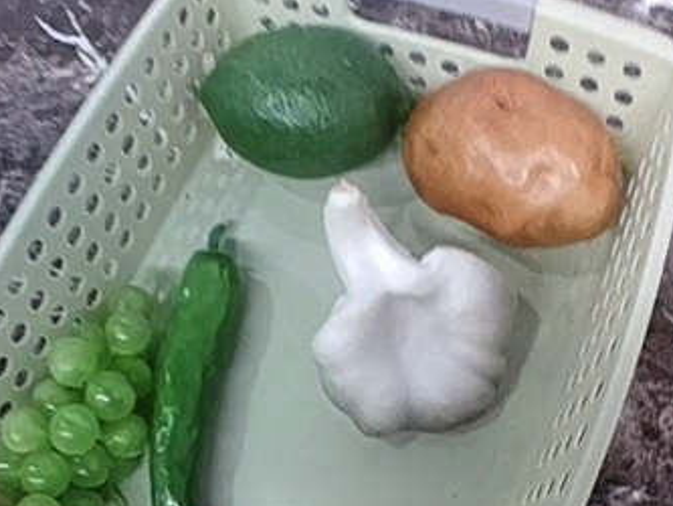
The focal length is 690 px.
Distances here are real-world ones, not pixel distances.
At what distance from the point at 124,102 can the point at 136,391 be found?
0.115 metres

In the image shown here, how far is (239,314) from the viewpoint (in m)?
0.290

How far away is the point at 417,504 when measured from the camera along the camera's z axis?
9.88 inches

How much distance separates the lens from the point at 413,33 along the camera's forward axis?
0.287 metres

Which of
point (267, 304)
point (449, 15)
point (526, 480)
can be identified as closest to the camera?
point (526, 480)

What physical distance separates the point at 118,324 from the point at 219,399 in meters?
0.054

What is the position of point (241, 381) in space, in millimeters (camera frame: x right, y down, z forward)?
(-39, 52, 278)

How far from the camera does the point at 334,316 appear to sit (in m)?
0.249

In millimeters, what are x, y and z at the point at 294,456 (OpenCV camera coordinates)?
(-16, 79, 263)

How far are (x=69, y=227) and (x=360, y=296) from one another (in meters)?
0.114

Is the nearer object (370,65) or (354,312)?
(354,312)

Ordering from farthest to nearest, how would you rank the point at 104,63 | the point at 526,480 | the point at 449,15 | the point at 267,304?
the point at 104,63
the point at 267,304
the point at 449,15
the point at 526,480

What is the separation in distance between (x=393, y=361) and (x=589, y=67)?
13.6 centimetres

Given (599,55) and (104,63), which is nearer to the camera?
(599,55)

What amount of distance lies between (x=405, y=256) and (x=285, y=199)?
76 millimetres

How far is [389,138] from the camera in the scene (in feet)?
0.937

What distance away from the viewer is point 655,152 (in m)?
0.246

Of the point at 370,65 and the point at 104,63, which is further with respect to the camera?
the point at 104,63

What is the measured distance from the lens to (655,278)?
19.6 centimetres

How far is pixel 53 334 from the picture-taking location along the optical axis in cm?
26.0

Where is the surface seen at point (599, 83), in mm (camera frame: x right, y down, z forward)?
(105, -67, 259)

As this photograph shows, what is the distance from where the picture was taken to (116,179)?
0.273 meters

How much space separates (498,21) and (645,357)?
0.145 meters
